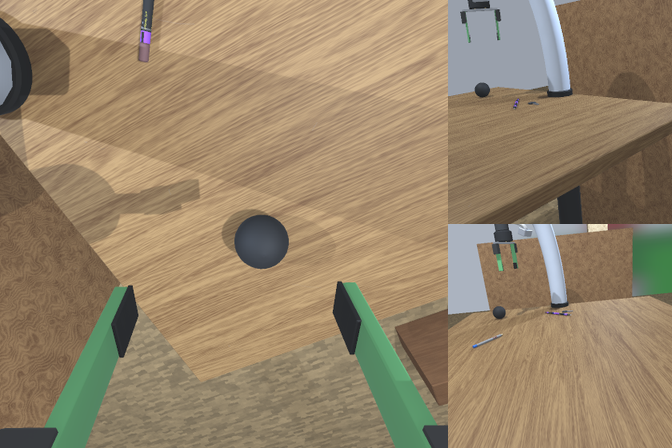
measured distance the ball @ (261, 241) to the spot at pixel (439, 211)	20.5 centimetres
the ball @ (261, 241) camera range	30.9 centimetres
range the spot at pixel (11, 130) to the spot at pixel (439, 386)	156.6 centimetres
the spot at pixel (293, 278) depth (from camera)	39.2 centimetres
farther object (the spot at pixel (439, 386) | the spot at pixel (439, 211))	the spot at pixel (439, 386)
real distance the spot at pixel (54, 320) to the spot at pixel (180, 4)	66.0 centimetres
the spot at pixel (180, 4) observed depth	27.1 centimetres
